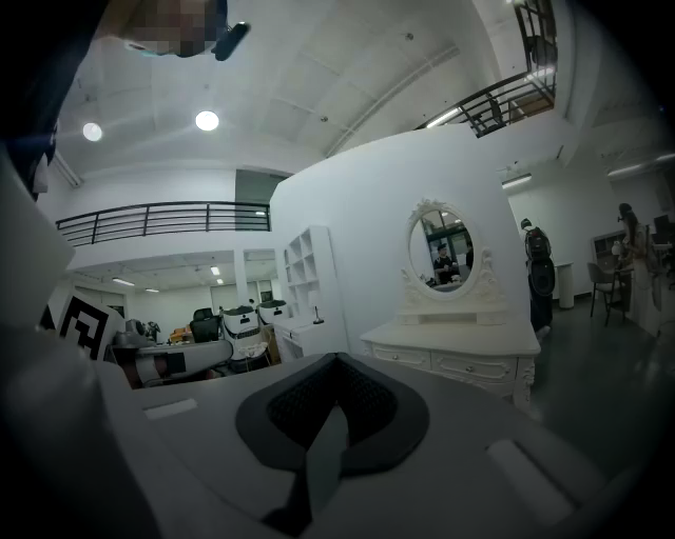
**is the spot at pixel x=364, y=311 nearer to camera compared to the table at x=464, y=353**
no

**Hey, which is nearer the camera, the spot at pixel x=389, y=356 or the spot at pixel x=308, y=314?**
spot at pixel x=389, y=356

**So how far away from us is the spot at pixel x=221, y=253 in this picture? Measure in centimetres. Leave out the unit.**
316

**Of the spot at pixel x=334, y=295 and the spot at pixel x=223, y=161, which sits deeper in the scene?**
spot at pixel x=223, y=161

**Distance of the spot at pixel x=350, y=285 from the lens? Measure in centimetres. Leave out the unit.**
169

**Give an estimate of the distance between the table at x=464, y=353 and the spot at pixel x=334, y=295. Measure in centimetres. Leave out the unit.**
141

